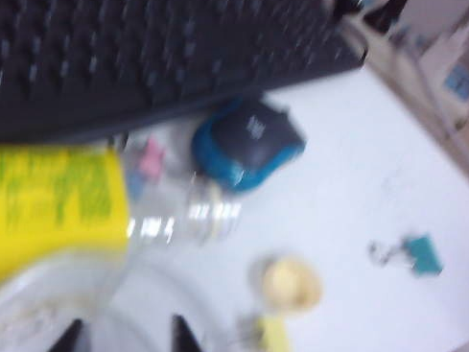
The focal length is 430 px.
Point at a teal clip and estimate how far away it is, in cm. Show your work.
Position in the image: (418, 250)
Endpoints: (374, 262), (436, 254)
Size in pixels = √((436 − 374)² + (262 − 254)²) = 63 px
Actual size ≈ 4.5 cm
Depth = focal length × actual size ÷ size in pixels = 430 × 4.5 ÷ 63 = 30.7 cm
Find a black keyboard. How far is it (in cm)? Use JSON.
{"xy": [5, 48], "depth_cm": 24.9}
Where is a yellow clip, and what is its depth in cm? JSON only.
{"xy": [275, 343], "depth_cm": 22.4}
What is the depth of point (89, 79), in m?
0.26
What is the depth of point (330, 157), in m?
0.34
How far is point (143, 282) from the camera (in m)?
0.23
